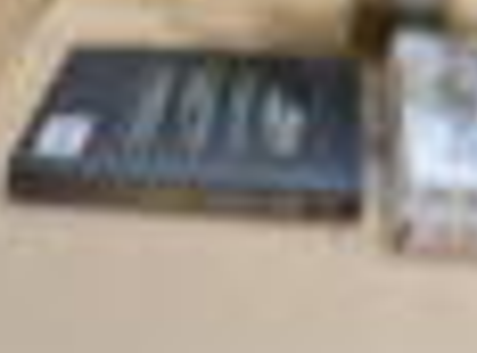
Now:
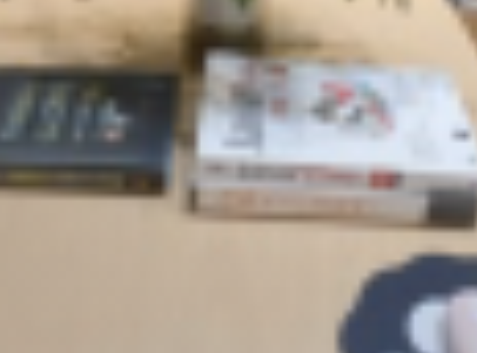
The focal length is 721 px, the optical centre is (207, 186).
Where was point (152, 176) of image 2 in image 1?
[342, 200]
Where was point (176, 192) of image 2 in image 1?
[373, 223]
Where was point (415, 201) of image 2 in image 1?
out of view
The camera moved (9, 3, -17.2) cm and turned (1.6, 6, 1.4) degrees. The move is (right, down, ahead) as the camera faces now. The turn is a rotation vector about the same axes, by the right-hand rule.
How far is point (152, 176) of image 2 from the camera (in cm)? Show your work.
In image 1: (342, 200)
Lens distortion: small
With the camera's turn undone = (342, 200) rotated by (-1.6, -6, -1.4) degrees = (266, 217)
Shift in x = 266 − 152 = 114 px
Pixels from centre = 266 − 207 = 59 px
Depth = (focal length × move right − pixels from centre × move ahead) ÷ shift = (721 × 9 − 59 × (-17.2)) ÷ 114 = (6489 − (-1014.8)) ÷ 114 = 7503.8 ÷ 114 = 65.8 cm
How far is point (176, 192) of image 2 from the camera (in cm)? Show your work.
In image 1: (373, 223)
Lens distortion: small
With the camera's turn undone = (373, 223) rotated by (-1.6, -6, -1.4) degrees = (296, 239)
Shift in x = 296 − 176 = 120 px
Pixels from centre = 296 − 207 = 89 px
Depth = (focal length × move right − pixels from centre × move ahead) ÷ shift = (721 × 9 − 89 × (-17.2)) ÷ 120 = (6489 − (-1530.8)) ÷ 120 = 8019.8 ÷ 120 = 66.8 cm
